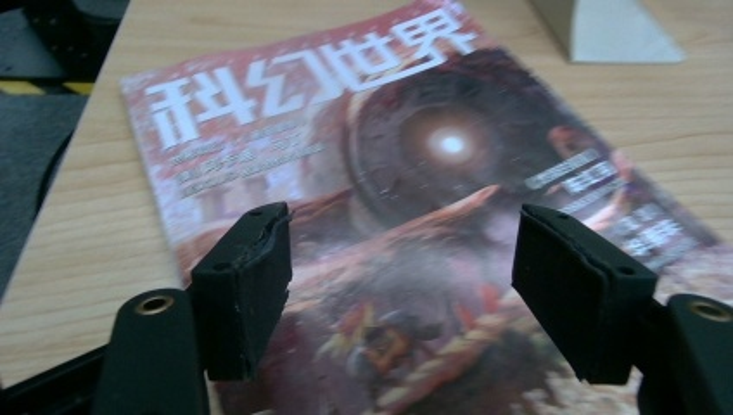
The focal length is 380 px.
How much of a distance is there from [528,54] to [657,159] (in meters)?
0.094

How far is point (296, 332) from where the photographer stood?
0.411 feet

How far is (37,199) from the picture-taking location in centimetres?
80.2

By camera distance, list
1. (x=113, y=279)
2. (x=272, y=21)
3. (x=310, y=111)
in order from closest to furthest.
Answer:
1. (x=113, y=279)
2. (x=310, y=111)
3. (x=272, y=21)

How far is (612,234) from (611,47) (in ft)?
0.501

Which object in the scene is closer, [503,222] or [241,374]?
[241,374]

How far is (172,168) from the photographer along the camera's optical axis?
157mm

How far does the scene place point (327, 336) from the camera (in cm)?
12.5

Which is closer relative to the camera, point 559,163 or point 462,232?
point 462,232

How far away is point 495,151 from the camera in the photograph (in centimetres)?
17.1

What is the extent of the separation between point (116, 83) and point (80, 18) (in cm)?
104.8

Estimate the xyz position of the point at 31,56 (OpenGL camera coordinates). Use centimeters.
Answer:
(-86.1, 39.1, -96.0)

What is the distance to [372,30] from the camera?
214 millimetres

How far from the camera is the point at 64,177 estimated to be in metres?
0.154

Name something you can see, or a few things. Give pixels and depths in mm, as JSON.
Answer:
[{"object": "cover", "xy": [407, 197], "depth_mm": 156}]

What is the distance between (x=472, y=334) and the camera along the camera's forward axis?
0.129 meters

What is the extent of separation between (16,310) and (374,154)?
14.0 centimetres

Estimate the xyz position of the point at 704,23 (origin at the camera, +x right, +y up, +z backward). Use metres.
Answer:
(0.243, 0.133, -0.269)
